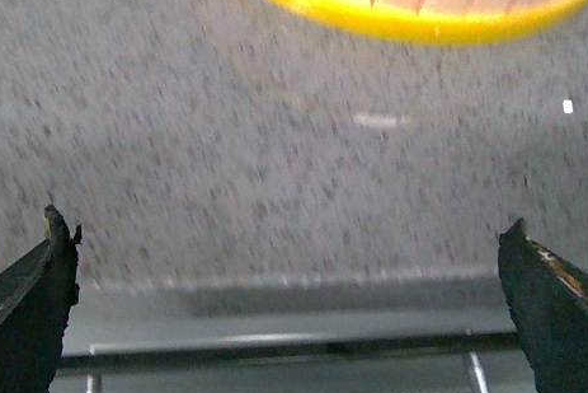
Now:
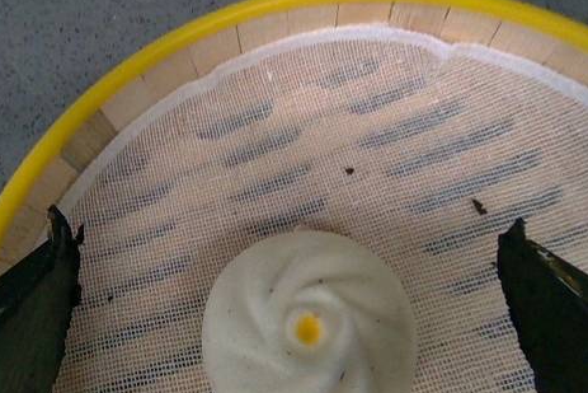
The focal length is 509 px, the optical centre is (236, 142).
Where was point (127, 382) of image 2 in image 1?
out of view
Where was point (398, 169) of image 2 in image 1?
out of view
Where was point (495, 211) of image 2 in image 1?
out of view
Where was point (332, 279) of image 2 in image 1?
out of view
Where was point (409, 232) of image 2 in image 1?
out of view
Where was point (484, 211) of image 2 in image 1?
out of view
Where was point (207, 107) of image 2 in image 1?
out of view
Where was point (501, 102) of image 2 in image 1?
out of view
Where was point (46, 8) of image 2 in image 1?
out of view
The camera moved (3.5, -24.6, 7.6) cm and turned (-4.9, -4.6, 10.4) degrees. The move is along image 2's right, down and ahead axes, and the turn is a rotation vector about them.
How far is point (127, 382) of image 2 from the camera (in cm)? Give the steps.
Match in image 1: out of view, so can't triangulate
Estimated depth: about 14.9 cm
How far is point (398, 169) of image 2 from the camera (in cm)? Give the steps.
Match in image 1: out of view, so can't triangulate
Estimated depth: about 16.9 cm
